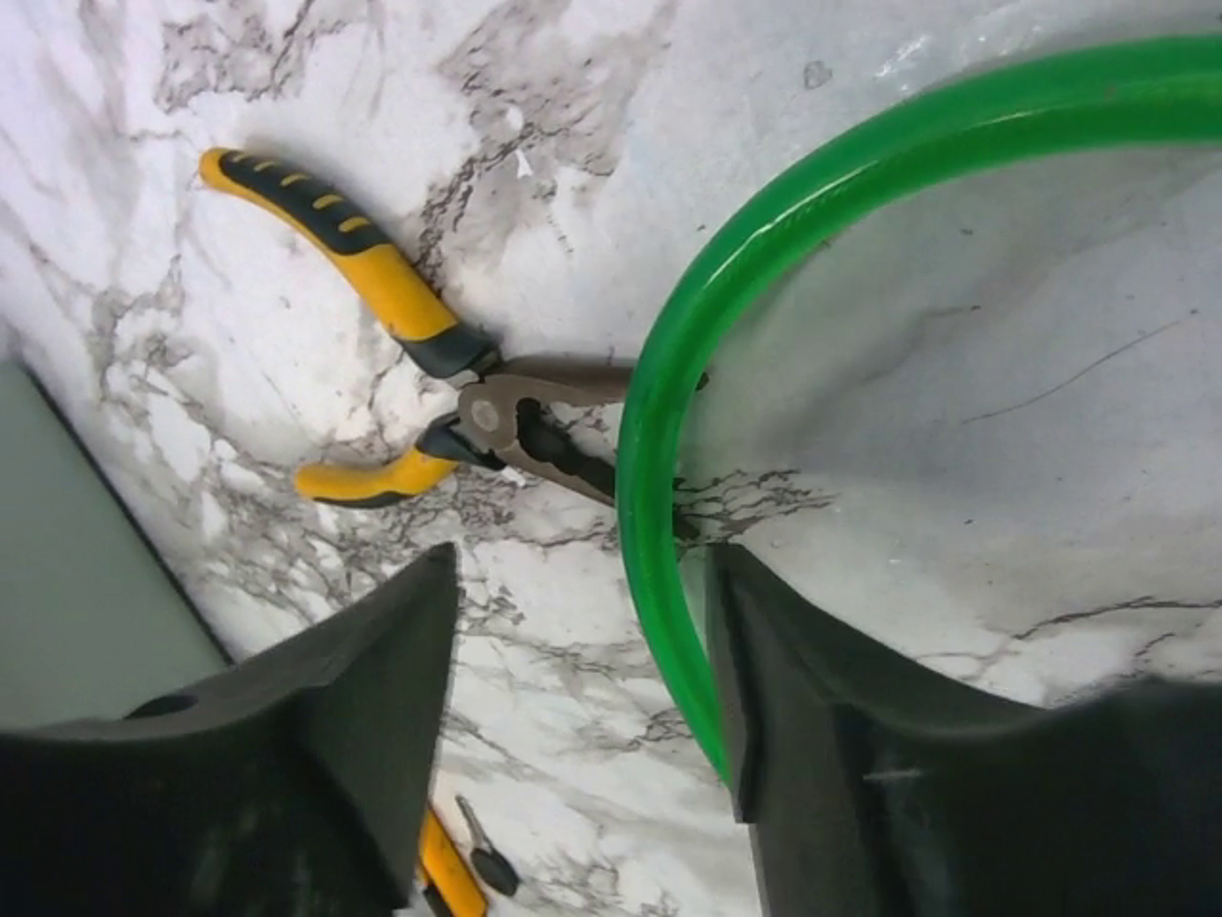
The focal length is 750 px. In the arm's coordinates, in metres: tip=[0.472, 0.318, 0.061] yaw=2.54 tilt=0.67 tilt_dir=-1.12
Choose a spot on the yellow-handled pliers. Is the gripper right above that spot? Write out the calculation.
Yellow-handled pliers: pixel (384, 268)
Going straight down, the gripper lands at: (654, 501)
Error right in the image ≈ -0.079 m
Error up in the image ≈ 0.041 m
Image right, in the arm's axes = (cos(yaw), sin(yaw)) = (cos(2.54), sin(2.54)) = (-0.824, 0.566)
Image up, in the arm's axes = (-sin(yaw), cos(yaw)) = (-0.566, -0.824)
Move = error right × image right + error up × image up = -0.079 × (-0.824, 0.566) + 0.041 × (-0.566, -0.824) = (0.042, -0.078) m
Goal = tip + move = (0.472, 0.318) + (0.042, -0.078) = (0.514, 0.240) m
Distance to move = √(0.042² + (-0.078)²) = 0.089 m
Lined up (within 0.02 m)? 0.089 ≥ 0.02, so no
